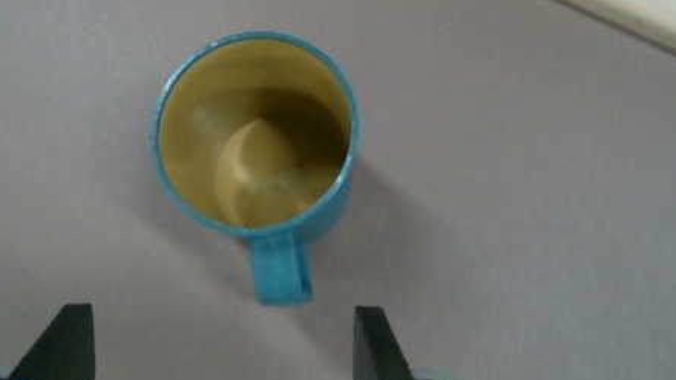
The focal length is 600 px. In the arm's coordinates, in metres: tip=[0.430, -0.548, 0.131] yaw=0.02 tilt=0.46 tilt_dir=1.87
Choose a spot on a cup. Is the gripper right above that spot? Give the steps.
Cup: at (256, 137)
Spot straight below the gripper: (279, 347)
Error right in the image ≈ -0.010 m
Error up in the image ≈ 0.110 m
Image right, in the arm's axes = (cos(yaw), sin(yaw)) = (cos(0.02), sin(0.02)) = (1.000, 0.020)
Image up, in the arm's axes = (-sin(yaw), cos(yaw)) = (-0.020, 1.000)
Move = error right · image right + error up · image up = -0.010 · (1.000, 0.020) + 0.110 · (-0.020, 1.000) = (-0.012, 0.110) m
Goal = tip + move = (0.430, -0.548) + (-0.012, 0.110) = (0.418, -0.438) m
Length of the move = √((-0.012)² + 0.110²) = 0.111 m
Lined up (within 0.02 m)? 0.111 ≥ 0.02, so no
